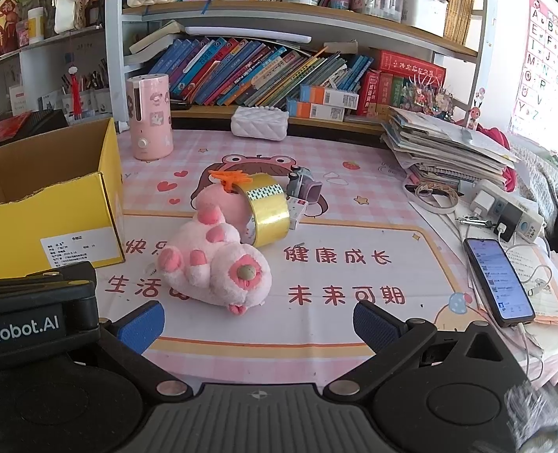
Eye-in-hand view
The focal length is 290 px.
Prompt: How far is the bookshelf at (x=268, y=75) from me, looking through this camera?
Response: Roughly 68.5 centimeters

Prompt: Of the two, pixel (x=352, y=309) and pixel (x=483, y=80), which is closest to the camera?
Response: Pixel (x=352, y=309)

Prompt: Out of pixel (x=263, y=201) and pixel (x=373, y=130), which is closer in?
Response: Pixel (x=263, y=201)

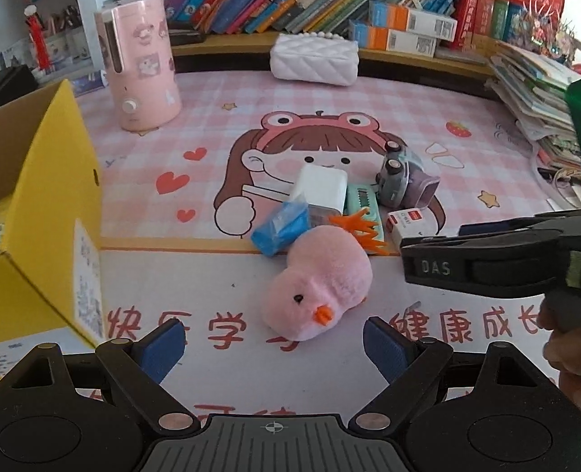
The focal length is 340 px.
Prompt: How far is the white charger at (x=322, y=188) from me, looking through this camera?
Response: Roughly 26.2 centimeters

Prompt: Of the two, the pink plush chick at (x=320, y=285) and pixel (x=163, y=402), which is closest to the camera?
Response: Pixel (x=163, y=402)

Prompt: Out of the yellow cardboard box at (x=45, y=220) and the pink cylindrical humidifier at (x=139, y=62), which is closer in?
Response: The yellow cardboard box

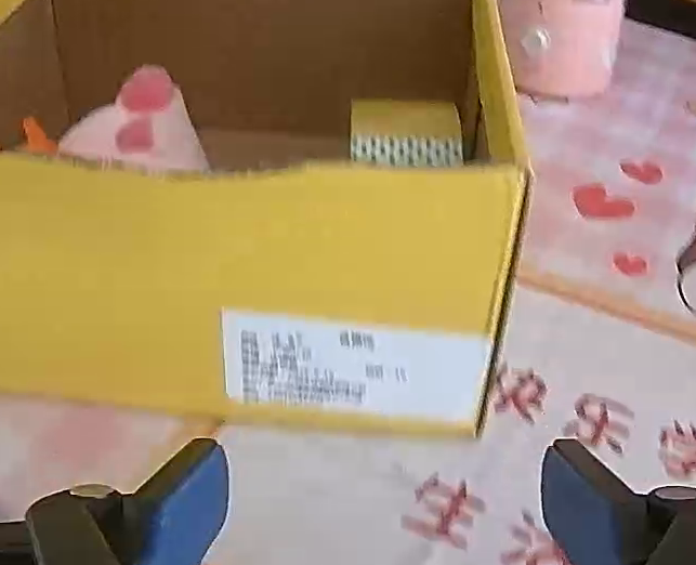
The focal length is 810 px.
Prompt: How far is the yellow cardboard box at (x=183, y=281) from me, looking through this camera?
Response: Roughly 25.1 centimeters

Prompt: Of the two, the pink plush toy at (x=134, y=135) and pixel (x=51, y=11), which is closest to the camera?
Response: The pink plush toy at (x=134, y=135)

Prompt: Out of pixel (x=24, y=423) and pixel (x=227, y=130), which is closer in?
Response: Pixel (x=24, y=423)

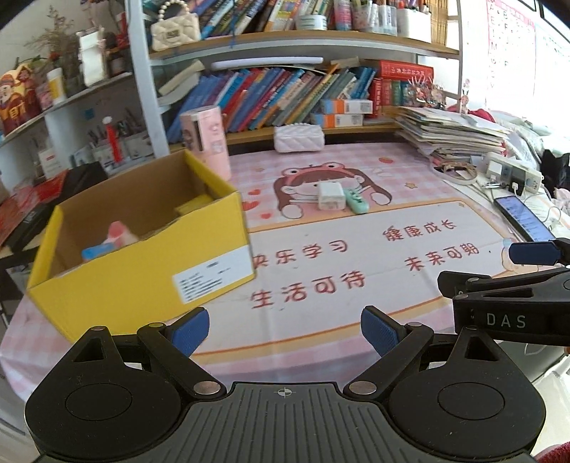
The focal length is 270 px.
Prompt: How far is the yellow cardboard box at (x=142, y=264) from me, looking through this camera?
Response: Roughly 21.9 centimeters

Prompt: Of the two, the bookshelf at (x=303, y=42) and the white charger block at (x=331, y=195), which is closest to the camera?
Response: The white charger block

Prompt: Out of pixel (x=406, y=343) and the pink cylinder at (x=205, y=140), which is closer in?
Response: Pixel (x=406, y=343)

